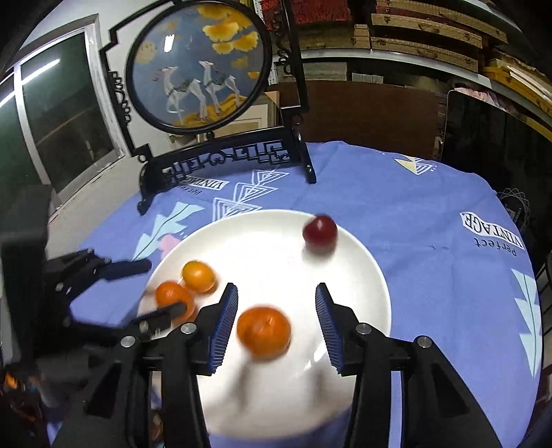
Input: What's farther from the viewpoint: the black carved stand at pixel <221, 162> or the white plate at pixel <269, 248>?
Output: the black carved stand
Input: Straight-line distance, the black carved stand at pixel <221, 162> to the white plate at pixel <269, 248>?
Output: about 26 cm
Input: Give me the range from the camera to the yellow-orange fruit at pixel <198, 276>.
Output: about 21 cm
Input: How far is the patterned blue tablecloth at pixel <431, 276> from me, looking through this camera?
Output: about 20 cm
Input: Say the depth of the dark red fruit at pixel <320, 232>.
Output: about 22 cm
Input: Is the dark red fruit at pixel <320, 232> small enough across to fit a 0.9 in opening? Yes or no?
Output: no
